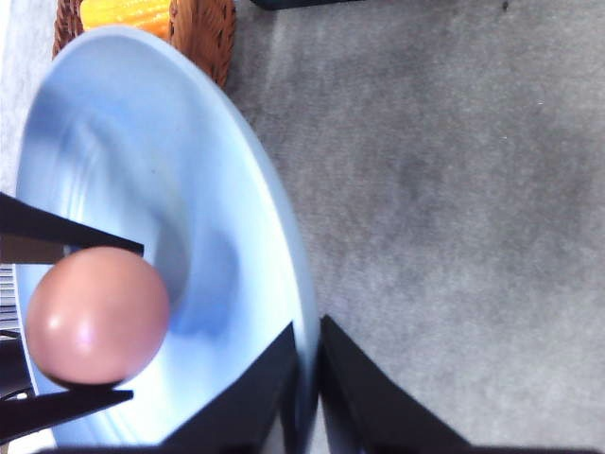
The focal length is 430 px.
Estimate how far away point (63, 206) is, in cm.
21.4
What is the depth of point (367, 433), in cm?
6.8
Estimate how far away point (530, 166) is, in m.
0.182
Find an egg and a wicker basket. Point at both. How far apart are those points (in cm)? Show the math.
Egg: pixel (97, 311), depth ≈ 14.4 cm
Wicker basket: pixel (202, 24), depth ≈ 27.5 cm
Difference in the image plane ≈ 15.8 cm
Depth difference = 27.5 - 14.4 = 13.1 cm
Distance = √(difference in the image plane² + depth difference²) = √(15.8² + 13.1²) = 20.5 cm
